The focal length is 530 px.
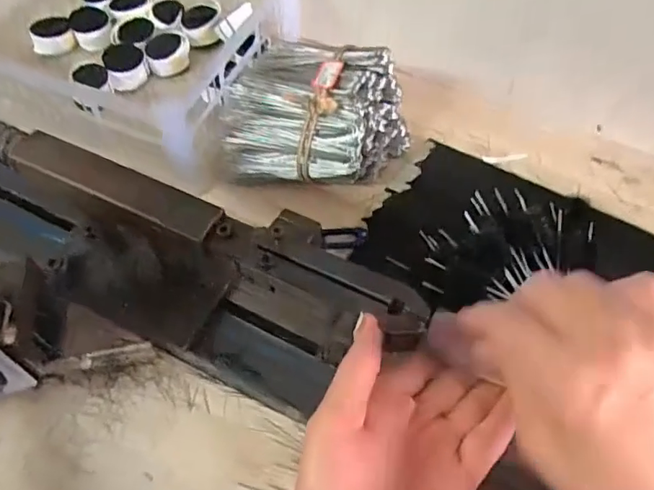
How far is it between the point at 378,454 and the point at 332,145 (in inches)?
12.84

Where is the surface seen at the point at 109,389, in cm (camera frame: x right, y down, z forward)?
(-18.0, 12.0, 43.9)

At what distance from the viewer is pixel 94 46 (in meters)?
0.656

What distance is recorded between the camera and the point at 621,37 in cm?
55.0

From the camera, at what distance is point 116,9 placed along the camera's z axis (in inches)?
25.82

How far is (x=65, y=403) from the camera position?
429 millimetres

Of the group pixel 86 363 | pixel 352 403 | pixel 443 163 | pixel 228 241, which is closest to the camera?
pixel 352 403

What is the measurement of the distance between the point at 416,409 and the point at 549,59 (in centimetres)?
48.5

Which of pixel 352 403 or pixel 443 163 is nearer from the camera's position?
pixel 352 403

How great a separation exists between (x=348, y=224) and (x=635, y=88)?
0.341 meters

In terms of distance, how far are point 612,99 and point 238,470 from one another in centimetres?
53.3

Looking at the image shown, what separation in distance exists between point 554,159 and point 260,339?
39.4 centimetres

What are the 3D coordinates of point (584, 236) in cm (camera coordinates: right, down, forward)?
(24.3, -0.8, 49.9)

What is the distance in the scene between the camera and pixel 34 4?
0.698 m

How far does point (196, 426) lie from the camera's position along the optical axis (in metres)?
0.423

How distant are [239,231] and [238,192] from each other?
0.748 feet

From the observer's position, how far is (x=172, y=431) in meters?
0.421

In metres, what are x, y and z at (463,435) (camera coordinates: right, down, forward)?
(0.071, 0.099, 0.274)

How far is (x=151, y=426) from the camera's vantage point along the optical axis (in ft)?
1.388

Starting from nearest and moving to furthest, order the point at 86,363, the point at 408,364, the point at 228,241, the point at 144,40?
1. the point at 408,364
2. the point at 228,241
3. the point at 86,363
4. the point at 144,40

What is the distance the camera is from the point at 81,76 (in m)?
0.592

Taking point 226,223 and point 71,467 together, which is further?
point 71,467

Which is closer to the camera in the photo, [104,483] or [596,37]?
[104,483]
